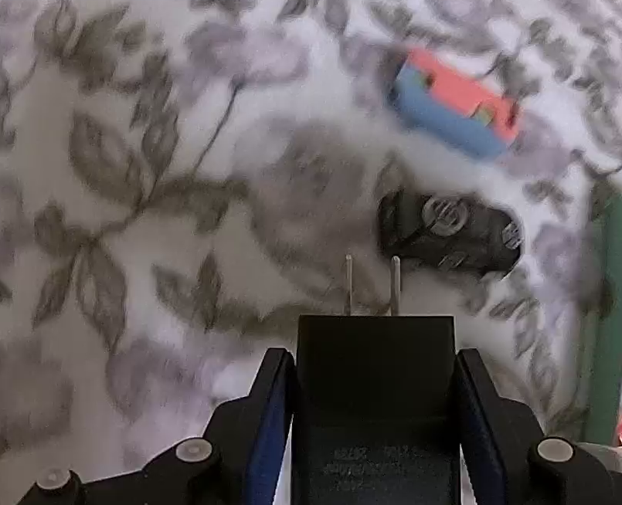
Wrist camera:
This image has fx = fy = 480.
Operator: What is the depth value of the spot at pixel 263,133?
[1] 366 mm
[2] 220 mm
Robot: [2]
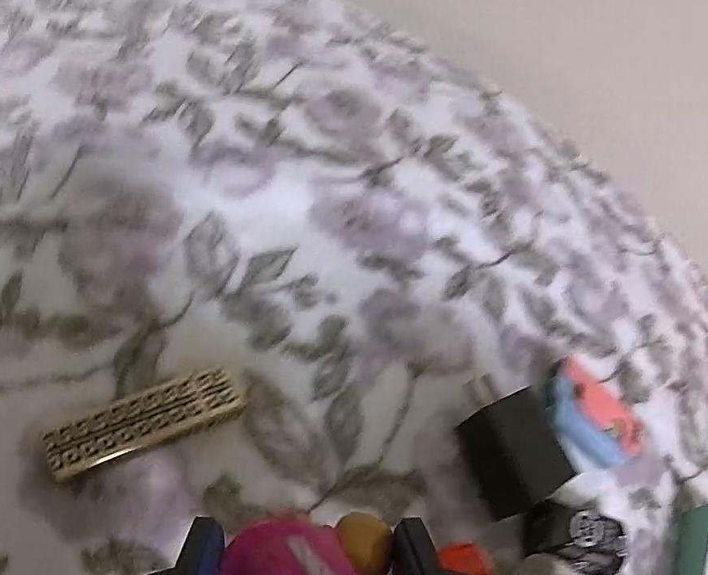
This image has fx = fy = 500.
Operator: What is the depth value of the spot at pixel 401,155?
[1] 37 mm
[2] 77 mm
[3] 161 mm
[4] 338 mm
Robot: [4]
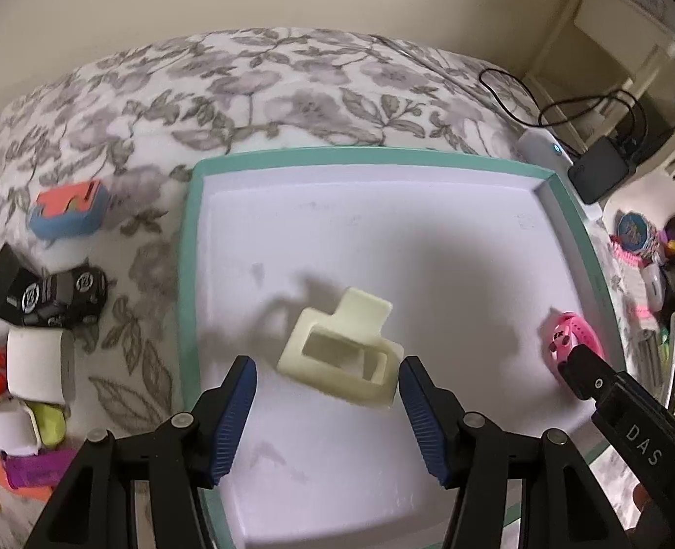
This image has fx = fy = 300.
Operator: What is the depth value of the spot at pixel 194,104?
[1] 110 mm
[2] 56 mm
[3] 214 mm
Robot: [3]
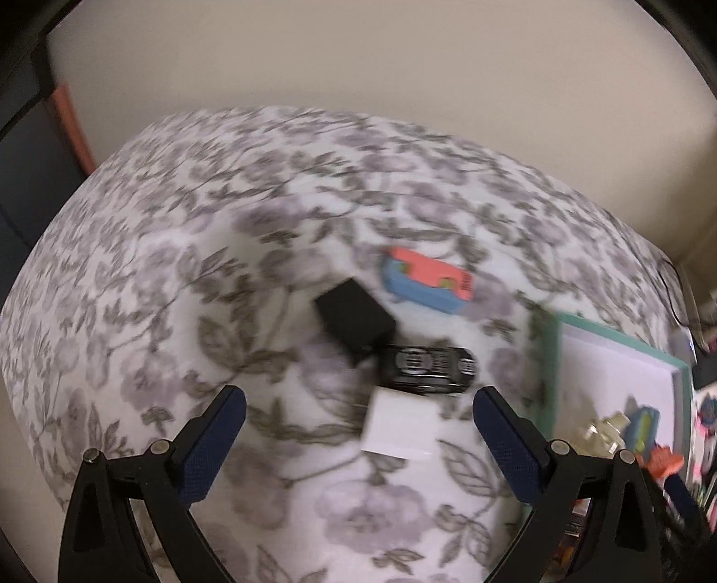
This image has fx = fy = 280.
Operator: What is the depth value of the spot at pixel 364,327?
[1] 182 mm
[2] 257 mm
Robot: [1]
